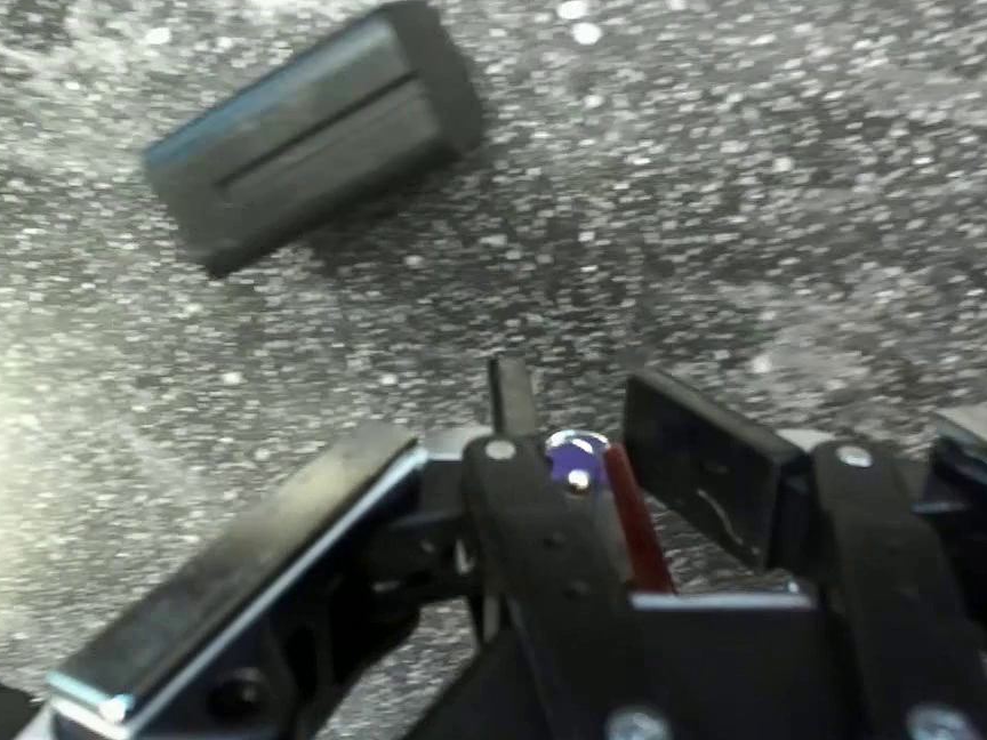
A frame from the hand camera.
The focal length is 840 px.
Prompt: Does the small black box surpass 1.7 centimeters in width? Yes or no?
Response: Yes

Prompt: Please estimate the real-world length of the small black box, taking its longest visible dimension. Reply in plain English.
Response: close to 9.3 centimeters

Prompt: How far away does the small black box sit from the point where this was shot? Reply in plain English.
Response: It's 21.5 centimeters away.

